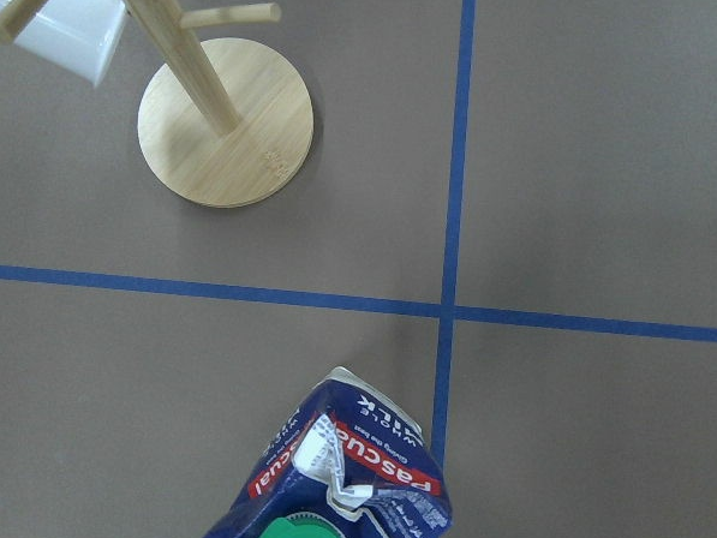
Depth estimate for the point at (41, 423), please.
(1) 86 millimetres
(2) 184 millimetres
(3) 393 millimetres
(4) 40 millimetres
3
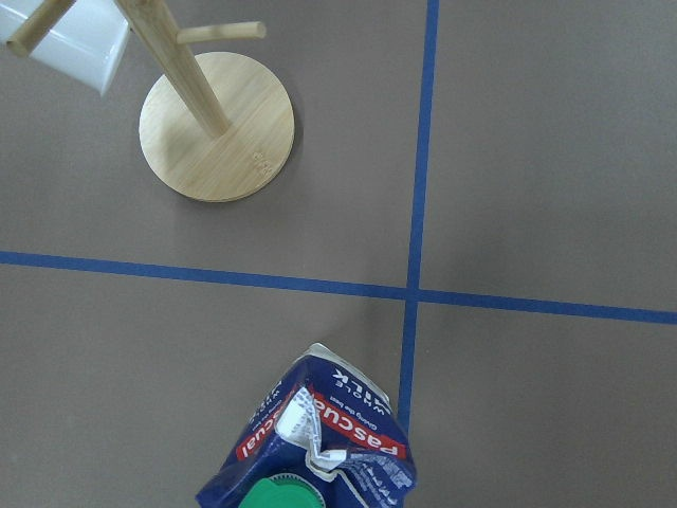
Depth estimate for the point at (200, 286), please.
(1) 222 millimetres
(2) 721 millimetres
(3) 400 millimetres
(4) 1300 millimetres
3
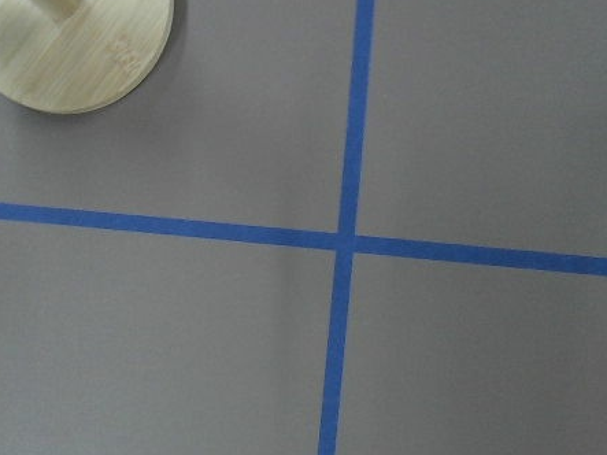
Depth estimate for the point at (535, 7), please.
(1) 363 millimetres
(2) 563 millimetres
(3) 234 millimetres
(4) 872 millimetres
1
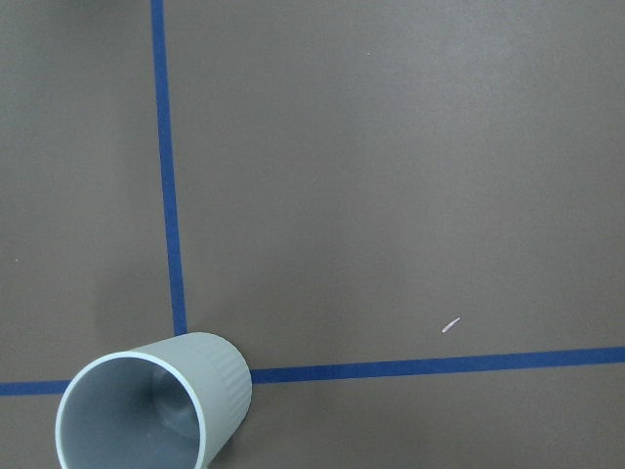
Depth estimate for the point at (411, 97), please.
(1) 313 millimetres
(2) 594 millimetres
1
